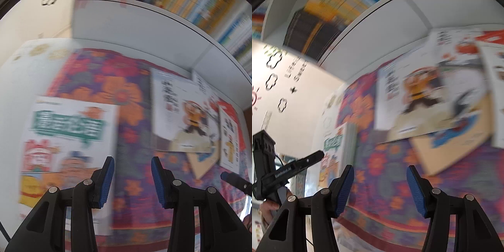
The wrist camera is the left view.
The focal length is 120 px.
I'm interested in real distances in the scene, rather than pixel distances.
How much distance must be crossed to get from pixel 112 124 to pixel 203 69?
18.10 inches

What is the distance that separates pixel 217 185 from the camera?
229 mm

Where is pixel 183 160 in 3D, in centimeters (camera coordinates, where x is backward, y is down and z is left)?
(-23.3, 7.7, -12.7)

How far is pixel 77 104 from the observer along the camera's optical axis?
190 millimetres

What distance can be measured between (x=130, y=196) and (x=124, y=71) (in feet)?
0.919

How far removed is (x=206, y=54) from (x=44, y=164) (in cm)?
56.9

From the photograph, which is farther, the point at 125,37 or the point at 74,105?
the point at 125,37

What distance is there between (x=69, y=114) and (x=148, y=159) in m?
0.162

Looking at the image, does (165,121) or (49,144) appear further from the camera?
(165,121)

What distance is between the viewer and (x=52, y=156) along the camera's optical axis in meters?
0.151

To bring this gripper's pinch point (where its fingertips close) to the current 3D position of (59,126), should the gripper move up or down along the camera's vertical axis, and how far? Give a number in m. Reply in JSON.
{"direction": "up", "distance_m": 0.039}

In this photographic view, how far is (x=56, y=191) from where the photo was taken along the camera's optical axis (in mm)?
61

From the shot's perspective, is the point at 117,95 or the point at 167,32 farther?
the point at 167,32

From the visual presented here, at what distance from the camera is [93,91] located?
24.7 centimetres

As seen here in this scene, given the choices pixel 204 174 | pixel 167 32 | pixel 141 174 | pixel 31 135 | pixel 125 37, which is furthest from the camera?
pixel 125 37

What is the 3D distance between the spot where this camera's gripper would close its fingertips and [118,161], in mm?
78

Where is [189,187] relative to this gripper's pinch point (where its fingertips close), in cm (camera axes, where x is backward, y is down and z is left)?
(6.3, 0.5, -3.8)

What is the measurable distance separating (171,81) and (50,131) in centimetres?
31.3

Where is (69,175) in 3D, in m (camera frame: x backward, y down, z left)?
(-0.148, 0.071, 0.083)

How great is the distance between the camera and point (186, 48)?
0.326 m

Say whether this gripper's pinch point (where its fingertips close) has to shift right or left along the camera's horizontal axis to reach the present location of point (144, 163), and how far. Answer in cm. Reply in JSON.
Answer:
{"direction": "right", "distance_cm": 2.8}

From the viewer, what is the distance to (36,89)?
22.7 centimetres

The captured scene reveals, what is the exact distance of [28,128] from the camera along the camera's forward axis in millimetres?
154

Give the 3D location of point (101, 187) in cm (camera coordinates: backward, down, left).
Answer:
(-7.2, 4.2, 1.7)

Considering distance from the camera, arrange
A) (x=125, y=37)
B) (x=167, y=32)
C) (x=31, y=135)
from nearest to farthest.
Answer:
(x=31, y=135) → (x=167, y=32) → (x=125, y=37)

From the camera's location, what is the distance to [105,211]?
144mm

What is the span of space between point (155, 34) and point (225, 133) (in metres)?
0.416
